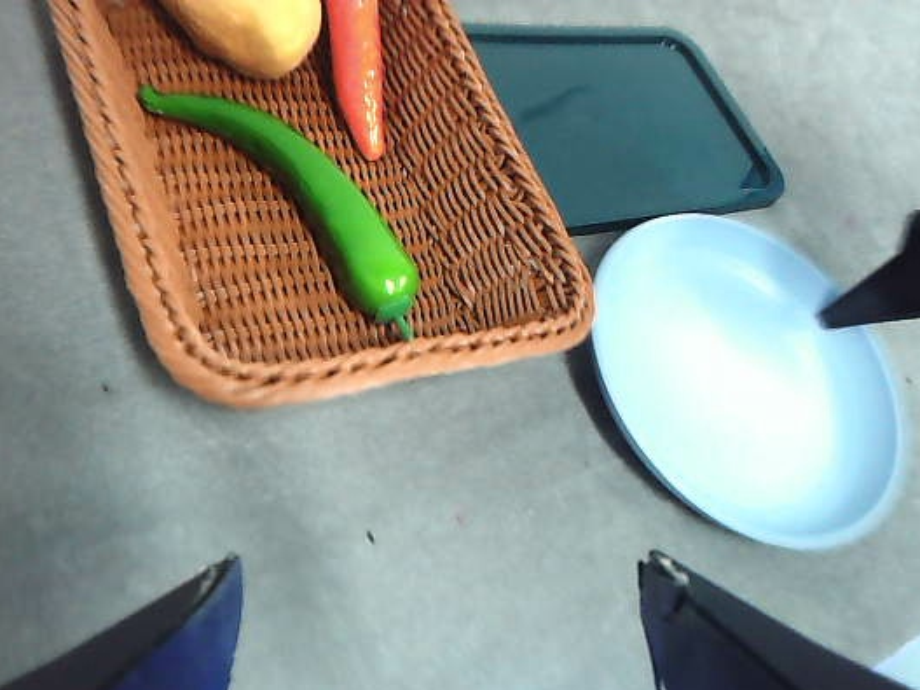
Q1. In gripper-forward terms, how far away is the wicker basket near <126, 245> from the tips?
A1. 18.4 cm

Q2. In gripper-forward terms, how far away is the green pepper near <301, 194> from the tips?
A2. 27.1 cm

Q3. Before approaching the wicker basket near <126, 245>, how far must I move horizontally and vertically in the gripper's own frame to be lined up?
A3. 11.5 cm left, 3.0 cm up

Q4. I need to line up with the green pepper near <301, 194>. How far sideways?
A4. 6.7 cm left

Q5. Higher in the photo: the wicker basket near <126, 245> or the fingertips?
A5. the wicker basket near <126, 245>

